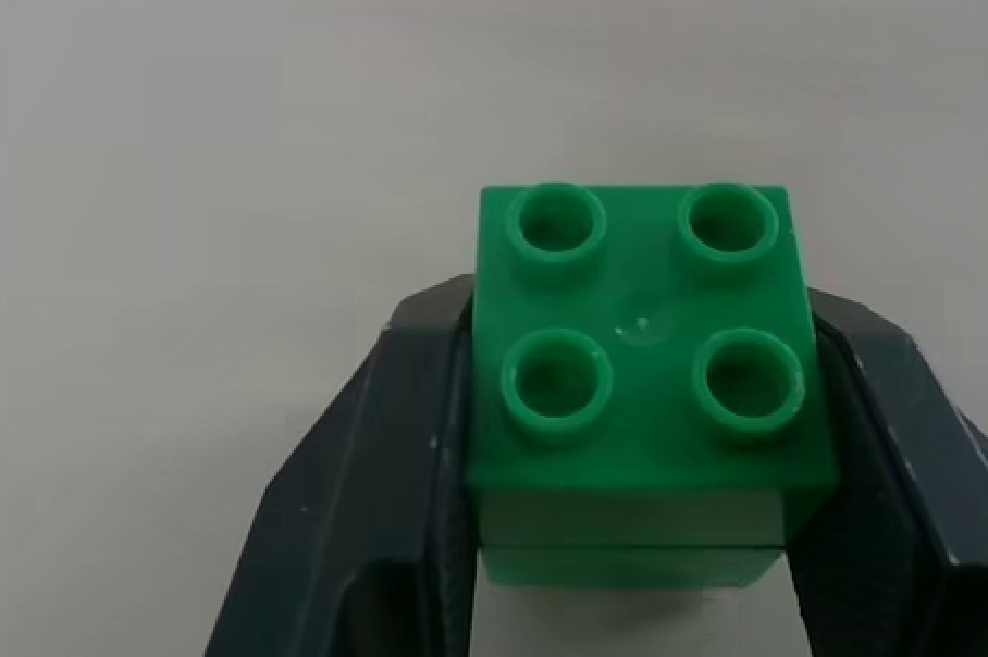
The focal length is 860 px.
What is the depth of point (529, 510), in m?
0.074
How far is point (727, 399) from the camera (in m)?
0.075
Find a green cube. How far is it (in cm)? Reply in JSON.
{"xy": [643, 375], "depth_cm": 7.5}
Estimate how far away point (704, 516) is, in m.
0.074
